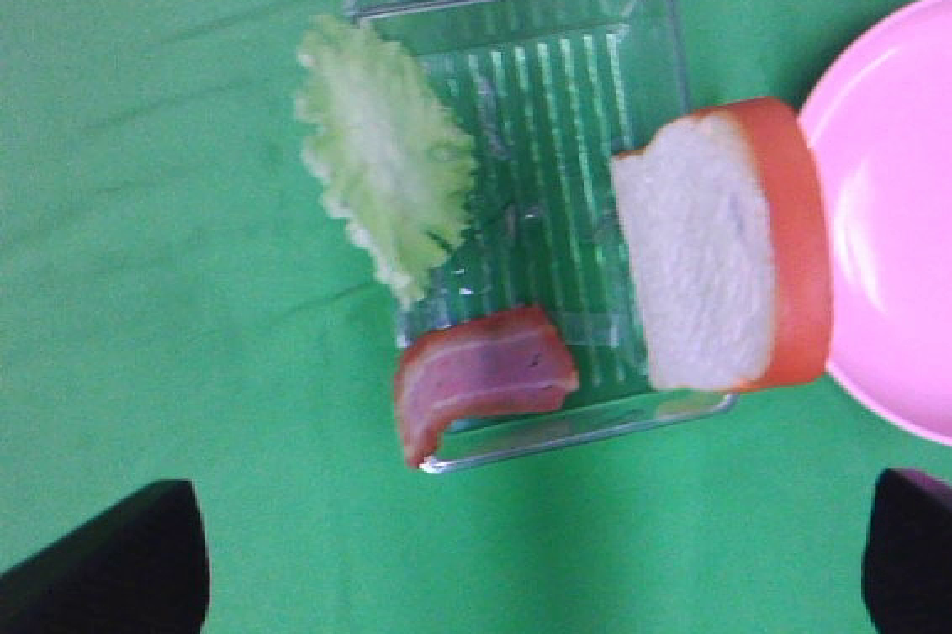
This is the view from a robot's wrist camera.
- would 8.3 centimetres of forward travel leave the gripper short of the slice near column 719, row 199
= yes
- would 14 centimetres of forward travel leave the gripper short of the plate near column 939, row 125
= yes
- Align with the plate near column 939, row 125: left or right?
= right
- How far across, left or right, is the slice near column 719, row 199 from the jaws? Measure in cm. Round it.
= 6 right
